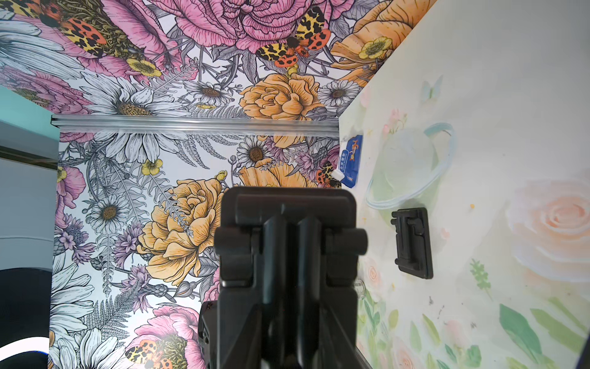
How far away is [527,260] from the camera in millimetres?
224

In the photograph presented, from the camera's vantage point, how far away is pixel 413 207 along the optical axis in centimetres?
38.8

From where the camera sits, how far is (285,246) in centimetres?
8.9

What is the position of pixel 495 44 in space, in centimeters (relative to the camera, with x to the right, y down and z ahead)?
(25.0, -16.8, 25.1)

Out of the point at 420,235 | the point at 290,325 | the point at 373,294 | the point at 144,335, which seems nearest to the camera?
the point at 290,325

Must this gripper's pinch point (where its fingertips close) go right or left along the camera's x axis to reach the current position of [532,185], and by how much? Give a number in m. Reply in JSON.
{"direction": "right", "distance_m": 0.257}

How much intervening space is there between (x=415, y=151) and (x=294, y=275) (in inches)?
15.15

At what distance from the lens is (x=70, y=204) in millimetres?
669

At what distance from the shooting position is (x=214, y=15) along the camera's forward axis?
0.36 meters

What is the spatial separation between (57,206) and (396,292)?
101.7cm

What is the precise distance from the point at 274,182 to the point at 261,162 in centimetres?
8.3

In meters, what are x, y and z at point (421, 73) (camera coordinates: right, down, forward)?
(0.233, -0.197, 0.365)

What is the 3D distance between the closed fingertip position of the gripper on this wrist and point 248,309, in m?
0.02

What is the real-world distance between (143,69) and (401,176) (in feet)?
2.03

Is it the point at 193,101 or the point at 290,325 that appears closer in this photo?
the point at 290,325

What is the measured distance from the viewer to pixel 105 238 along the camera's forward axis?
0.67 meters

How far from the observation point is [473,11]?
27.5 centimetres

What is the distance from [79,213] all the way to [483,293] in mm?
1021

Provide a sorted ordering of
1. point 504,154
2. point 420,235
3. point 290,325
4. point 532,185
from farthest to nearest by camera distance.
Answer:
point 420,235, point 504,154, point 532,185, point 290,325

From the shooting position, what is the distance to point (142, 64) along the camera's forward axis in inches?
18.29

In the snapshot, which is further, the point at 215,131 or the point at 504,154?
the point at 215,131

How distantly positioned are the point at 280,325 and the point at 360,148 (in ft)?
1.82

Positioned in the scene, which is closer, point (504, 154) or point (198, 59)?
point (504, 154)

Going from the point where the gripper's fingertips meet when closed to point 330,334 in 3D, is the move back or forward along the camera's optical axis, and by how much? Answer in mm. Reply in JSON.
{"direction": "back", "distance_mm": 26}

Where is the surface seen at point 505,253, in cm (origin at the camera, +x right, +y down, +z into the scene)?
(25.6, 6.6, 24.4)

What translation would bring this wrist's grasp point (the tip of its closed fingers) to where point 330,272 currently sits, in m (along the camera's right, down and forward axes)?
(0.019, -0.015, 0.003)

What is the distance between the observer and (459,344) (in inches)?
11.91
